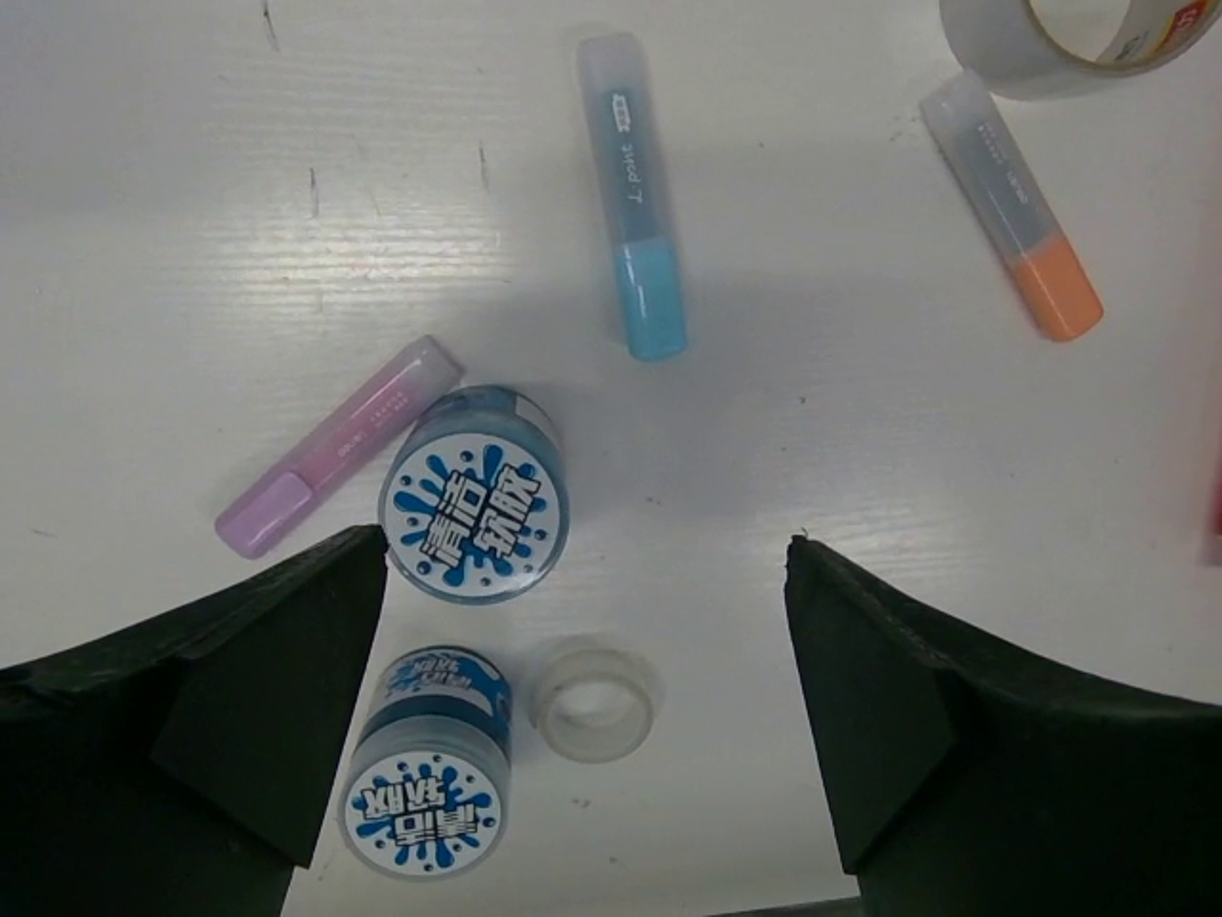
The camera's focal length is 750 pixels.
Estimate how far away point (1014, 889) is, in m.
0.070
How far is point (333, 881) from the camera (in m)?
0.369
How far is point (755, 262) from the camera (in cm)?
30.4
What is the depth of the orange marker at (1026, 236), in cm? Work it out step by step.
Actual span ≈ 11.5 cm
Endpoints: (945, 87), (1080, 336)
Apparent span = √((1080 − 945)² + (336 − 87)²) = 283 px
Distance from the camera = focal length × actual span ÷ apparent span = 750 × 11.5 ÷ 283 = 30.5 cm
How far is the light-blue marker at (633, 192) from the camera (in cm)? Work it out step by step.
Actual span ≈ 11.8 cm
Endpoints: (607, 37), (661, 357)
Apparent span = √((661 − 607)² + (357 − 37)²) = 325 px
Distance from the camera = focal length × actual span ÷ apparent span = 750 × 11.8 ÷ 325 = 27.2 cm
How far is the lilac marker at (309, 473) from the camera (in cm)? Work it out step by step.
Actual span ≈ 11.6 cm
Endpoints: (229, 545), (443, 354)
Apparent span = √((443 − 229)² + (545 − 354)²) = 287 px
Distance from the camera = focal length × actual span ÷ apparent span = 750 × 11.6 ÷ 287 = 30.3 cm
